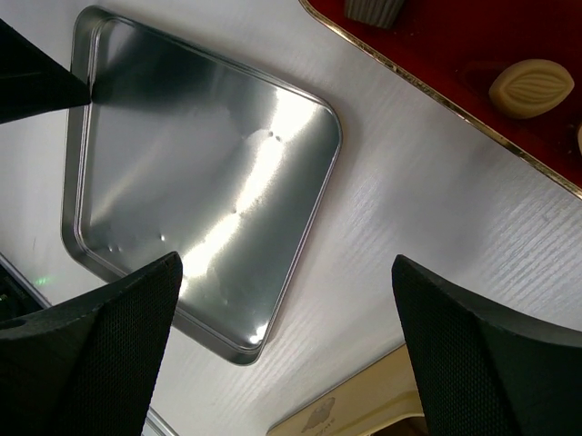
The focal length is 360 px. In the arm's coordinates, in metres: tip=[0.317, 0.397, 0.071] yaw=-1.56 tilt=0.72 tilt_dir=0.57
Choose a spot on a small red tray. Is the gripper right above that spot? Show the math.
Small red tray: at (449, 47)
Spot straight below the gripper: (328, 226)
Error right in the image: about 0.052 m
Error up in the image: about 0.086 m
Image right, in the arm's axes = (cos(yaw), sin(yaw)) = (cos(-1.56), sin(-1.56)) = (0.011, -1.000)
Image up, in the arm's axes = (-sin(yaw), cos(yaw)) = (1.000, 0.011)
Move = error right * image right + error up * image up = 0.052 * (0.011, -1.000) + 0.086 * (1.000, 0.011) = (0.087, -0.051) m
New position = tip + move = (0.317, 0.397) + (0.087, -0.051) = (0.404, 0.346) m
Length of the move = sqrt(0.087^2 + (-0.051)^2) = 0.101 m
Lined up (within 0.02 m)? 0.101 >= 0.02, so no
